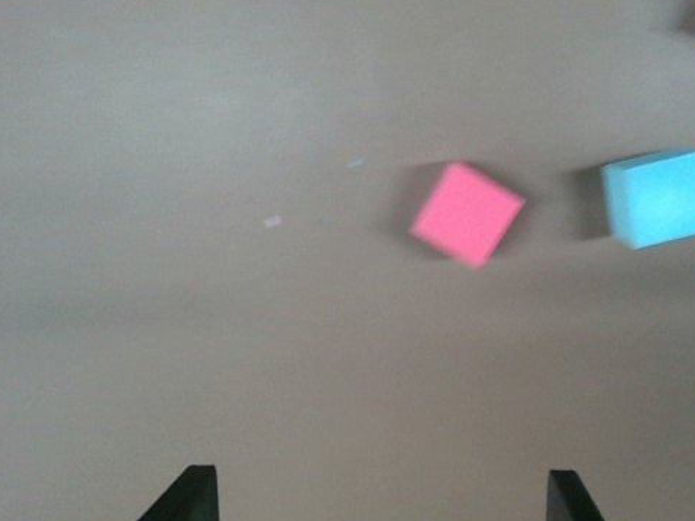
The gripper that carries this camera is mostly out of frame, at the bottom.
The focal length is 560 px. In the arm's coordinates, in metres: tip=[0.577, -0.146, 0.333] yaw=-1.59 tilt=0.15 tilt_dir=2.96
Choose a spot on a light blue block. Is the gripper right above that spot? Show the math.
Light blue block: at (660, 196)
Spot straight below the gripper: (415, 265)
Gap right in the image ≈ 0.188 m
Gap up in the image ≈ 0.062 m
Image right, in the arm's axes = (cos(yaw), sin(yaw)) = (cos(-1.59), sin(-1.59)) = (-0.019, -1.000)
Image up, in the arm's axes = (-sin(yaw), cos(yaw)) = (1.000, -0.019)
Move = gap right × image right + gap up × image up = 0.188 × (-0.019, -1.000) + 0.062 × (1.000, -0.019) = (0.058, -0.189) m
Target = tip + move = (0.577, -0.146) + (0.058, -0.189) = (0.635, -0.335) m
Distance to move = √(0.058² + (-0.189)²) = 0.198 m
Lined up (within 0.02 m)? 0.198 ≥ 0.02, so no
